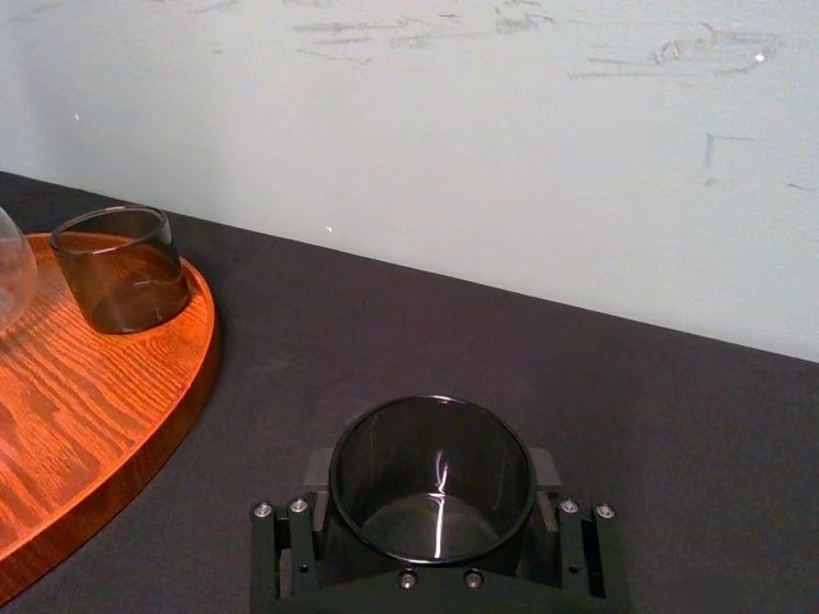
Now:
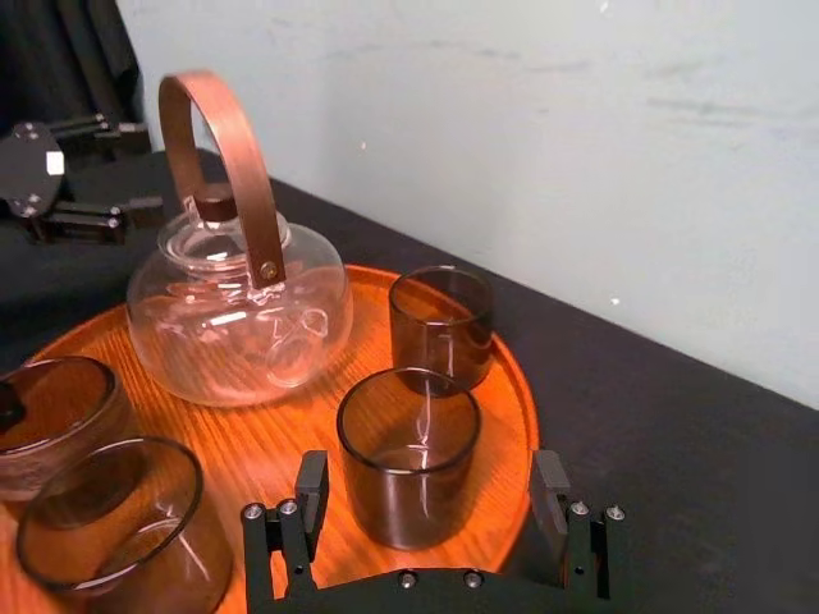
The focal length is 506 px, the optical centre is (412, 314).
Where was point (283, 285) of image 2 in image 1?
out of view
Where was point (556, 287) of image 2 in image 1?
[280, 227]
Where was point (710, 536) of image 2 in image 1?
[365, 394]
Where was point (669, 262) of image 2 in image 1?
[354, 180]
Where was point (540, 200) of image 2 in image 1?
[242, 143]
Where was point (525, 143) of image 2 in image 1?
[213, 88]
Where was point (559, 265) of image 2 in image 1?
[276, 205]
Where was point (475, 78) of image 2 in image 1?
[152, 27]
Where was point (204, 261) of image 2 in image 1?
out of view
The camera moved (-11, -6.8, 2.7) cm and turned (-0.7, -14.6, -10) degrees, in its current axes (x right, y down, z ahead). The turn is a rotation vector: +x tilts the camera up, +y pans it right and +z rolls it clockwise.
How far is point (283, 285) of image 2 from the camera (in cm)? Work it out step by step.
Same point in image 1: out of view, so can't triangulate
Depth ~ 29.0 cm
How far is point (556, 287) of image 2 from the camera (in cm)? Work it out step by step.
Same point in image 1: (280, 227)
Lens distortion: small
With the camera's turn undone = (280, 227) rotated by (0.7, 14.6, 10) degrees = (428, 213)
Disparity in x = 428 - 556 = -128 px
Pixels from centre = 428 - 412 = 16 px
Depth = (focal length * move right - pixels from centre * move ahead) / disparity = (506 * (-11) - 16 * 2.7) / (-128) = (-5566 - 43.2) / (-128) = -5609.2 / (-128) = 43.8 cm
